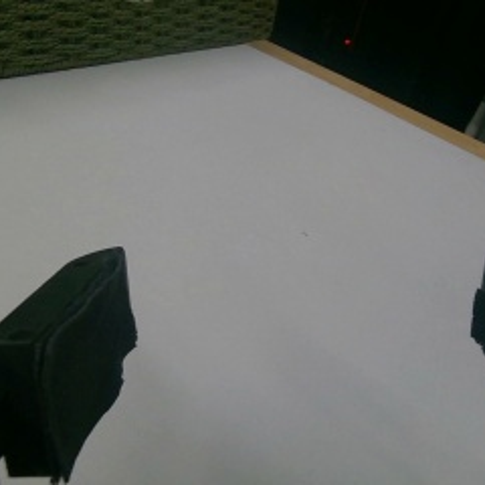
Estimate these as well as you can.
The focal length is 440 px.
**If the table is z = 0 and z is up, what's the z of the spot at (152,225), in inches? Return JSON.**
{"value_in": 0.0}

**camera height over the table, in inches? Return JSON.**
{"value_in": 6.1}

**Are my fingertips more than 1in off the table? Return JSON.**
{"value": true}

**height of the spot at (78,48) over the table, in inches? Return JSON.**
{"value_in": 0.6}

